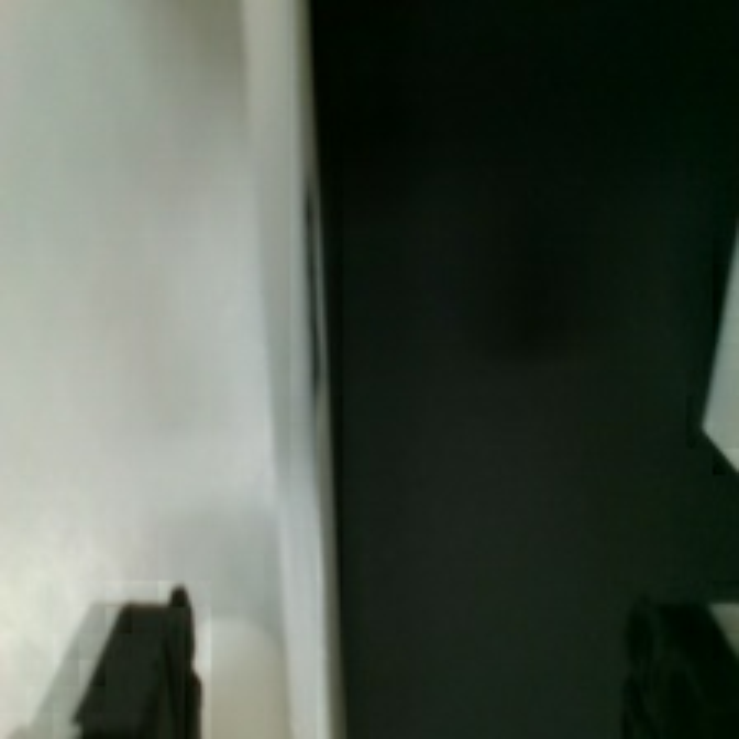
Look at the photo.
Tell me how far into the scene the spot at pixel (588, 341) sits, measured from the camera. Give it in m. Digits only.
0.11
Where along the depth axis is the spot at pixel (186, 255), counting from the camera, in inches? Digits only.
4
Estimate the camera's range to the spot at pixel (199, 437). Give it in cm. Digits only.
11
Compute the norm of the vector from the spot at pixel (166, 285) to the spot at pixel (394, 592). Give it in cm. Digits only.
6
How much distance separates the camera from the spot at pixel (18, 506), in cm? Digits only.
11
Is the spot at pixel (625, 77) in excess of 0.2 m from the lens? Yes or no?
No.
